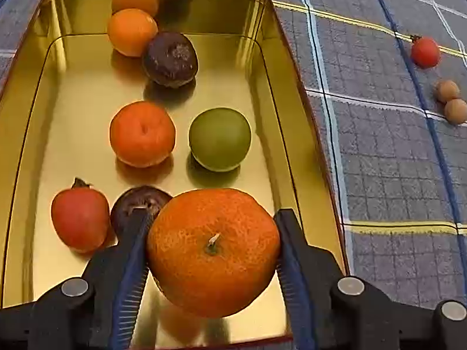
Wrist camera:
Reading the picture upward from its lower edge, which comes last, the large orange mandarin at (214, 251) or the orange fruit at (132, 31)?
The orange fruit.
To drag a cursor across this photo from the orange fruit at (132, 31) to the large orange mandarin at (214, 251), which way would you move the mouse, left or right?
Right.
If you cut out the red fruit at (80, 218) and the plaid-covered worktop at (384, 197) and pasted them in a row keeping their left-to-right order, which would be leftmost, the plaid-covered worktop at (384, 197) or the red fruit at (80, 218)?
The red fruit.
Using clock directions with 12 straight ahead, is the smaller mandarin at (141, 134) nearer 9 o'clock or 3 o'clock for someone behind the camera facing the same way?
9 o'clock.
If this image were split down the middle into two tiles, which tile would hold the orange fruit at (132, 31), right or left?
Left.
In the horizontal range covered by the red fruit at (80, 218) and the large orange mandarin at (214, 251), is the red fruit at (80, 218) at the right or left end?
Left.
